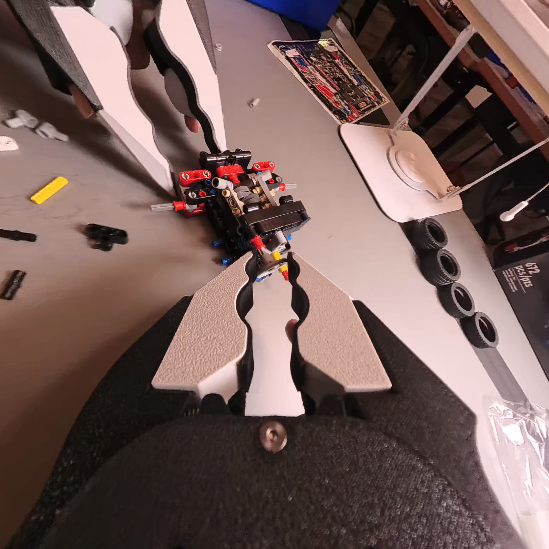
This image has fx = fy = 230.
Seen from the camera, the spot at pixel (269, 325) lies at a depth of 18.1 cm.
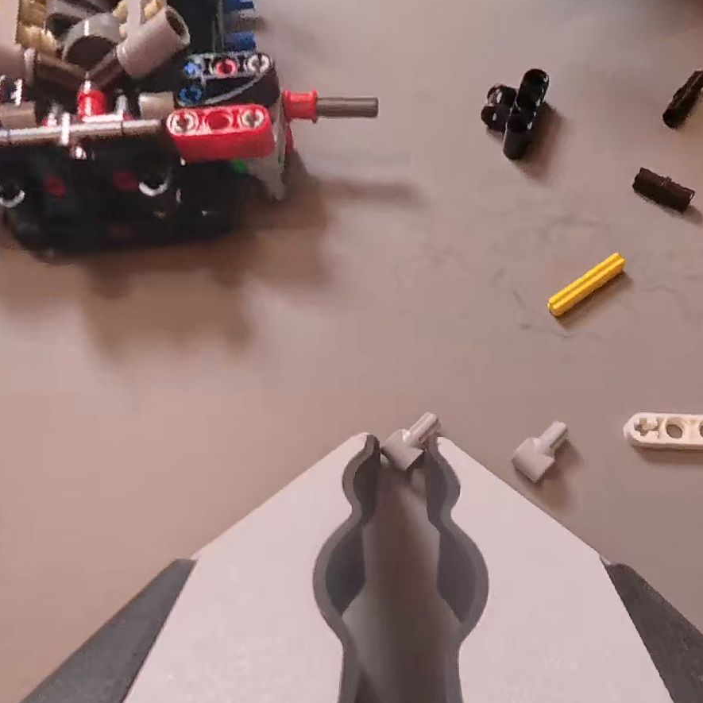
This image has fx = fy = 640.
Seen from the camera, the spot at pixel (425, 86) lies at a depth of 20.5 cm.
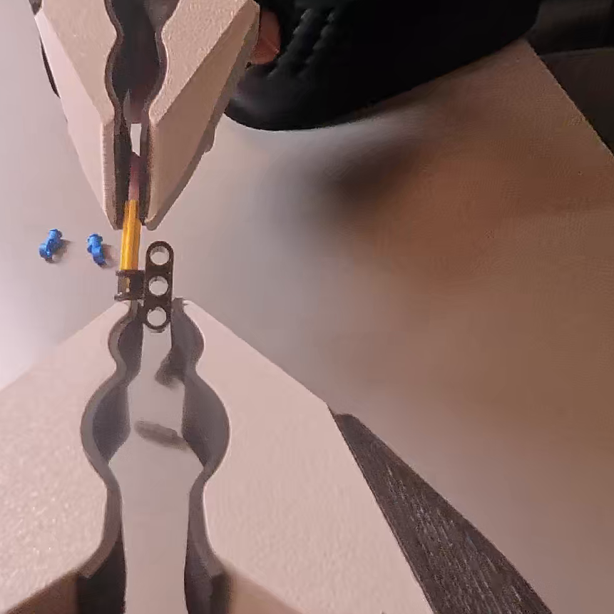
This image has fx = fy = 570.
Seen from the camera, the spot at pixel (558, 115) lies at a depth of 32.1 cm.
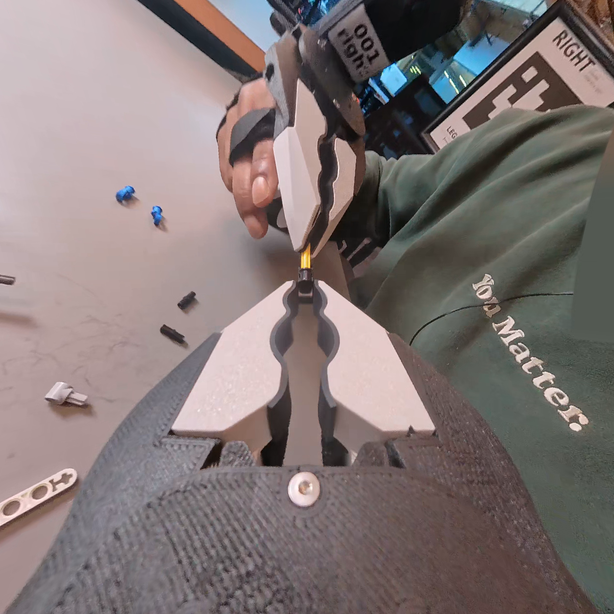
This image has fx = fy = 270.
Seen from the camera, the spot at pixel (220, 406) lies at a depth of 6.9 cm.
